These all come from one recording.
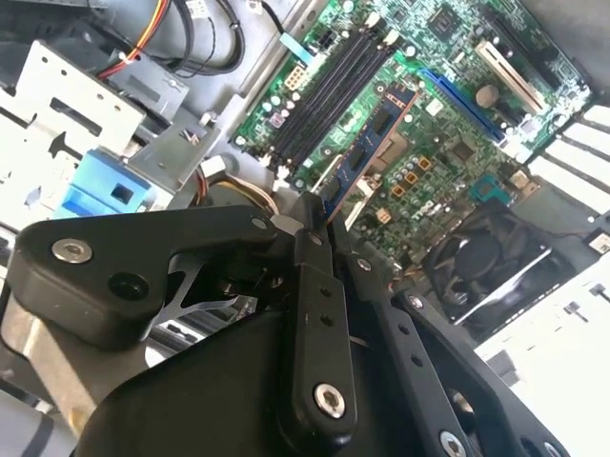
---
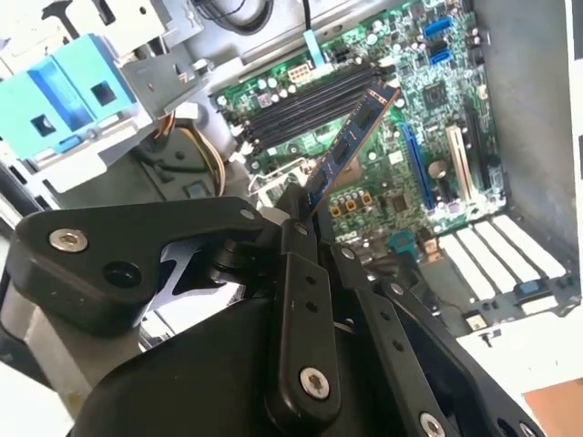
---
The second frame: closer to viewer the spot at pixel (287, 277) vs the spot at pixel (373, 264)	the spot at pixel (287, 277)
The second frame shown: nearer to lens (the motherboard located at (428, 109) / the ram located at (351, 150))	the ram
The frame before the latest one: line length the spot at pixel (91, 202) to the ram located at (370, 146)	183 millimeters
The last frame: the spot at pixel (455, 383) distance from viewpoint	88 millimeters
